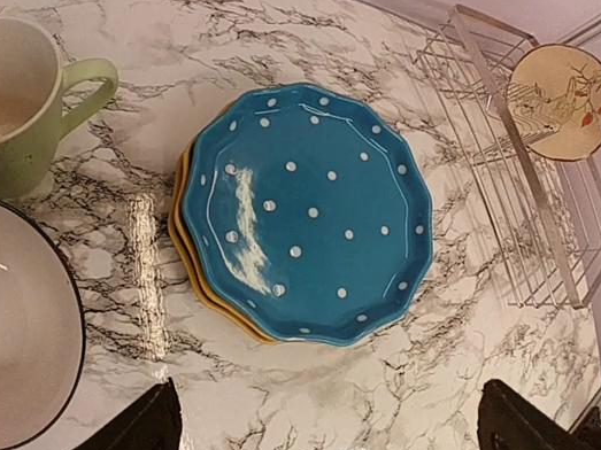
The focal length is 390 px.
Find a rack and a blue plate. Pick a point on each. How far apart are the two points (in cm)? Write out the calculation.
Rack: at (553, 222), depth ≈ 37.9 cm
Blue plate: at (308, 204), depth ≈ 28.4 cm
Gap in the image plane ≈ 26.6 cm
Depth gap = 37.9 - 28.4 = 9.5 cm
Straight-line distance = √(gap in the image plane² + depth gap²) = √(26.6² + 9.5²) = 28.2 cm
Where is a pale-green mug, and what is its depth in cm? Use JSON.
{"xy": [9, 78], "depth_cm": 17.4}
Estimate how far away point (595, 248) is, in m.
0.663
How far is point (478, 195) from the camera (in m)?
0.499
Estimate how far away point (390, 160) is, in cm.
32.6
